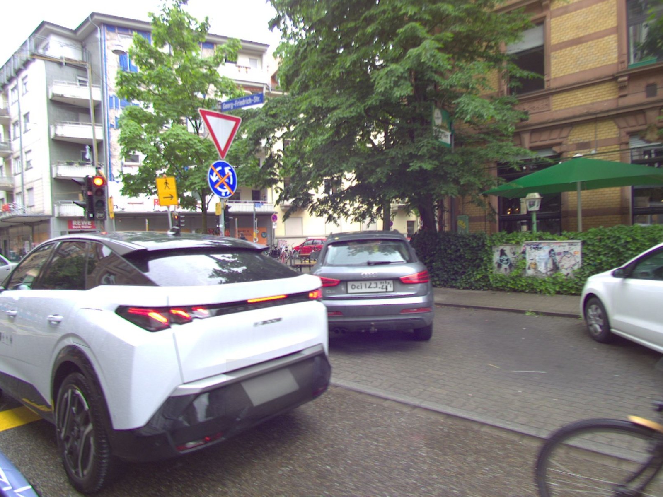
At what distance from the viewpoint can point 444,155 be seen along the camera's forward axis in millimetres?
9008

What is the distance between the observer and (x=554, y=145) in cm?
1237

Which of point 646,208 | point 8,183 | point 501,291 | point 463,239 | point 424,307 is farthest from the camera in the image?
point 8,183

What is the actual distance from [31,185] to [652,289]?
36.5 meters

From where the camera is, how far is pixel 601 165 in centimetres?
956

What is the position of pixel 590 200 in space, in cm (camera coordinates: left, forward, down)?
(-720, 1177, -131)

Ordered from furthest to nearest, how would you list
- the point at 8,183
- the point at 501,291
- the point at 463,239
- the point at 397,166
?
the point at 8,183 → the point at 463,239 → the point at 501,291 → the point at 397,166

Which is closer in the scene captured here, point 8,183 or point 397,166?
point 397,166

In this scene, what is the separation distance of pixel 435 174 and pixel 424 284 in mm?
4774

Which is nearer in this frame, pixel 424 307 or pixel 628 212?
pixel 424 307

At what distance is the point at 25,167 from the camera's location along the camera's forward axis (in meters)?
31.0

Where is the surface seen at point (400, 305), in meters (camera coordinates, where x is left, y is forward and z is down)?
(-0.86, 5.14, 0.68)

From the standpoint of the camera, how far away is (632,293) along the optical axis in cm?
491

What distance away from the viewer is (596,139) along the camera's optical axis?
11669 mm

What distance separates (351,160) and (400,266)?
12.5ft

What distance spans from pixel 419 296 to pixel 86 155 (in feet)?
104

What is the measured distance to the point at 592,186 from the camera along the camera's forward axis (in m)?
11.4

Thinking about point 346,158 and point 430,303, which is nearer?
point 430,303

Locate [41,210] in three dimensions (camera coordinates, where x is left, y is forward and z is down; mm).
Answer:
(20684, 28805, -2657)

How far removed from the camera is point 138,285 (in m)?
3.99

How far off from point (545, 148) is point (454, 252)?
5278 millimetres

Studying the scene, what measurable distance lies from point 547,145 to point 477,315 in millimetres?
7417

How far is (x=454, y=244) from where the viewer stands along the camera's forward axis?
1012 centimetres
